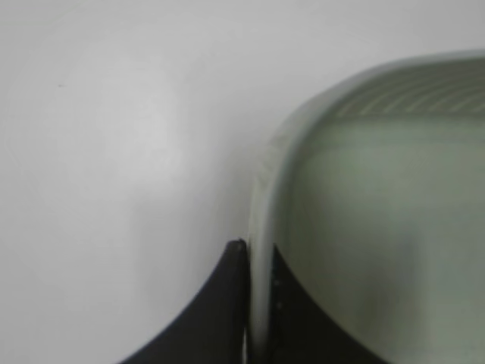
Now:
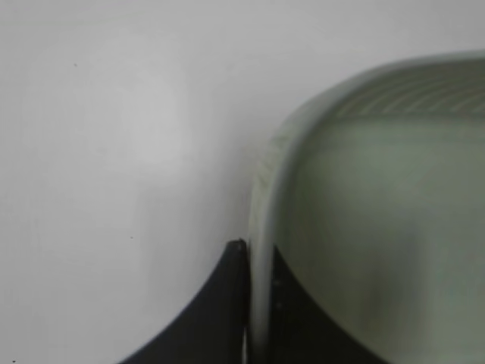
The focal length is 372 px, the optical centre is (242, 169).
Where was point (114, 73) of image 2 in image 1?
[107, 93]
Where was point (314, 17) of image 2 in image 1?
[311, 37]
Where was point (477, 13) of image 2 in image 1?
[476, 32]
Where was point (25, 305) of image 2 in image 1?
[12, 334]
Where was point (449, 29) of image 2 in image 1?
[447, 49]
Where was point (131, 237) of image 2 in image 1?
[123, 262]
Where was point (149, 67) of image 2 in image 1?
[143, 87]
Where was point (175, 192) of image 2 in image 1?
[169, 215]
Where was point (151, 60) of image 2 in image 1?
[145, 80]
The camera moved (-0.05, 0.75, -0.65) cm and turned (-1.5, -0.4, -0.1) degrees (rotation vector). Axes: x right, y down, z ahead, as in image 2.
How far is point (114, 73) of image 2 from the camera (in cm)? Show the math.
Match in image 1: (107, 93)
Lens distortion: small
With the camera's turn undone = (107, 93) rotated by (1.5, 0.4, 0.1) degrees = (109, 83)
Parallax in y = 83 - 73 = 10 px
Pixels from centre = 83 - 169 = -86 px
Depth = (focal length * move down - pixels from centre * move ahead) / parallax = (372 * 0.75 - (-86) * (-0.65)) / 10 = (279 - 55.9) / 10 = 223.1 / 10 = 22.3 cm
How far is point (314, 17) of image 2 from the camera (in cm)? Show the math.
Match in image 1: (311, 37)
Lens distortion: small
With the camera's turn undone = (311, 37) rotated by (1.5, 0.4, 0.1) degrees = (315, 26)
Parallax in y = 26 - 17 = 9 px, too small to triangulate
Depth by eye ~ 23.9 cm
